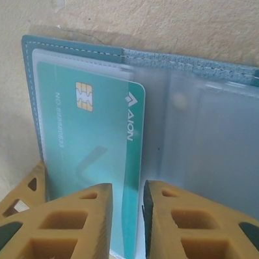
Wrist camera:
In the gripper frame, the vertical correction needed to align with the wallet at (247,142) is 1.1 inches up.
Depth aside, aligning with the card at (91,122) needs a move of 0.6 inches left and 0.7 inches up.
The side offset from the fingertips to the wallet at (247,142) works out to 1.4 inches right.
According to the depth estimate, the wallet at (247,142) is 3.0 inches from the camera.
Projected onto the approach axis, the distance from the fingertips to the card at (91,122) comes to 0.8 inches.
